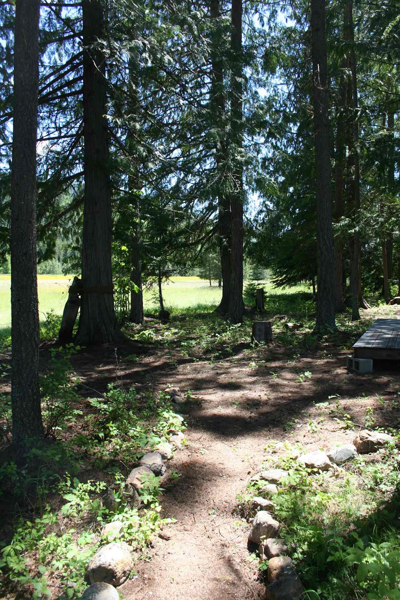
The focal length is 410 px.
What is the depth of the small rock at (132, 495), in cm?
332.6
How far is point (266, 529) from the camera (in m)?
2.906
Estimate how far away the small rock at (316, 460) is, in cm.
362.3
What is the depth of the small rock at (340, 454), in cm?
375.2
